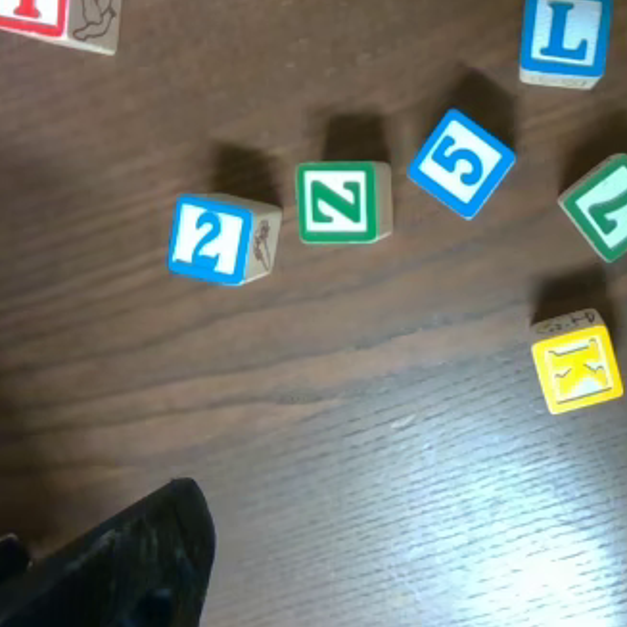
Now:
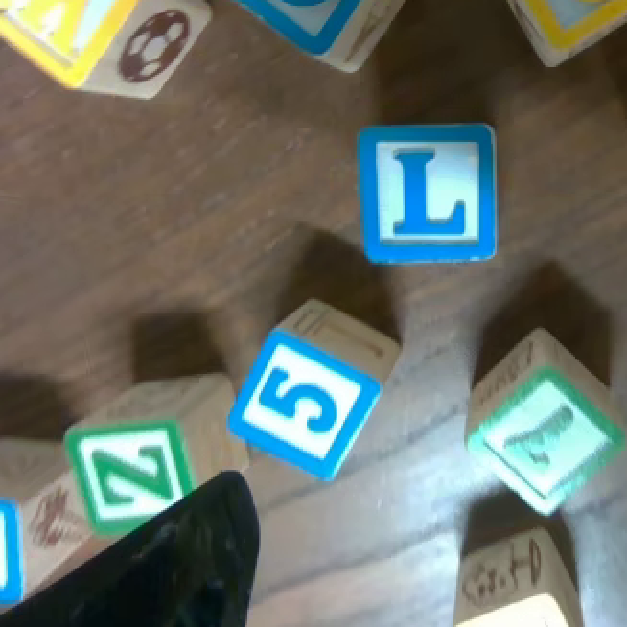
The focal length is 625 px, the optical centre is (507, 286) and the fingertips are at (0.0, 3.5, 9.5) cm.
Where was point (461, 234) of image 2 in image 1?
[582, 61]
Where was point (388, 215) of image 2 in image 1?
[538, 42]
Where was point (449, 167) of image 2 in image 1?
[581, 16]
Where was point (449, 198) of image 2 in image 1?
[578, 36]
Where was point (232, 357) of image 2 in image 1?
[396, 152]
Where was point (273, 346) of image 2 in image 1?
[448, 120]
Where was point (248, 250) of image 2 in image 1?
[421, 75]
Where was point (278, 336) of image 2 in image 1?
[453, 114]
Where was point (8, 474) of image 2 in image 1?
[238, 203]
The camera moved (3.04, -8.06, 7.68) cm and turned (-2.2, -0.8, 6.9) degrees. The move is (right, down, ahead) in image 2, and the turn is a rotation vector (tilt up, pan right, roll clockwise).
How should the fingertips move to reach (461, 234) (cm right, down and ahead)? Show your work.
Same point in image 1: (582, 61)
Lens distortion: small
With the camera's turn undone = (582, 61) rotated by (2.2, 0.8, -6.9) degrees = (563, 25)
Shift in y = 25 - 234 = -209 px
Pixels from centre = 25 - 286 = -261 px
Depth = (focal length * move down - pixels from centre * move ahead) / shift = (625 * (-8.06) - (-261) * 7.68) / (-209) = (-5037.5 - (-2004.48)) / (-209) = -3033.02 / (-209) = 14.5 cm
Right of the camera = (x - centre x) * depth / focal length = (461 - 507) * 14.5 / 625 = -1.1 cm
Down from the camera = (y - centre y) * depth / focal length = (234 - 286) * 14.5 / 625 = -1.2 cm
From the fingertips = (right, down, depth) - fingertips = (-1.1, -1.2, 14.5) - (0.0, 3.5, 9.5) = (-1.1, -4.7, 5.0) cm
Between the fingers? no
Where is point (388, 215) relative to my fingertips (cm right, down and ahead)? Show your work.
Same point in image 1: (538, 42)
Lens distortion: small
With the camera's turn undone = (538, 42) rotated by (2.2, 0.8, -6.9) degrees = (516, 11)
Shift in y = 11 - 215 = -204 px
Pixels from centre = 11 - 286 = -275 px
Depth = (focal length * move down - pixels from centre * move ahead) / shift = (625 * (-8.06) - (-275) * 7.68) / (-204) = (-5037.5 - (-2112)) / (-204) = -2925.5 / (-204) = 14.3 cm
Right of the camera = (x - centre x) * depth / focal length = (388 - 507) * 14.3 / 625 = -2.7 cm
Down from the camera = (y - centre y) * depth / focal length = (215 - 286) * 14.3 / 625 = -1.6 cm
From the fingertips = (right, down, depth) - fingertips = (-2.7, -1.6, 14.3) - (0.0, 3.5, 9.5) = (-2.7, -5.1, 4.8) cm
Between the fingers? no
